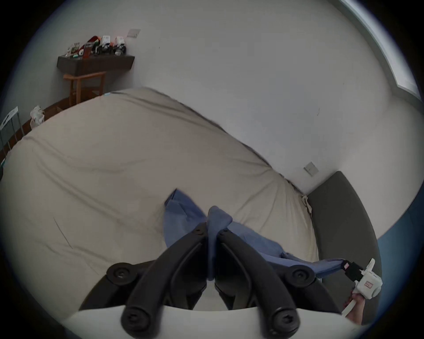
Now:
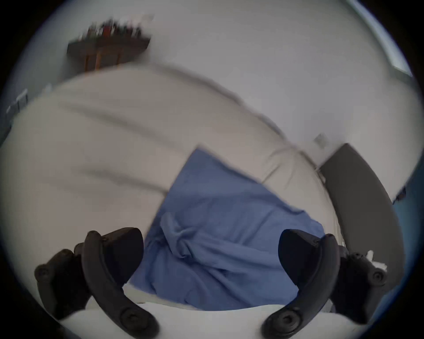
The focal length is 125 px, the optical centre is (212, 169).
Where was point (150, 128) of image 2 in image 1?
[109, 192]
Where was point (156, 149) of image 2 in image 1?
[112, 223]
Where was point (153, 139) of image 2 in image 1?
[111, 209]
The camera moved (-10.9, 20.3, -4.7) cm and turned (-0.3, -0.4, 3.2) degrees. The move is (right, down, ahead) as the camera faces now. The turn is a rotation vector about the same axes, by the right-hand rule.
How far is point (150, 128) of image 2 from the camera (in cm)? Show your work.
Match in image 1: (109, 192)
Lens distortion: too large to triangulate
Depth by eye ≈ 32.9 cm
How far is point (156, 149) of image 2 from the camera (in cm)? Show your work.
Match in image 1: (112, 223)
Lens distortion: too large to triangulate
Depth by eye ≈ 29.0 cm
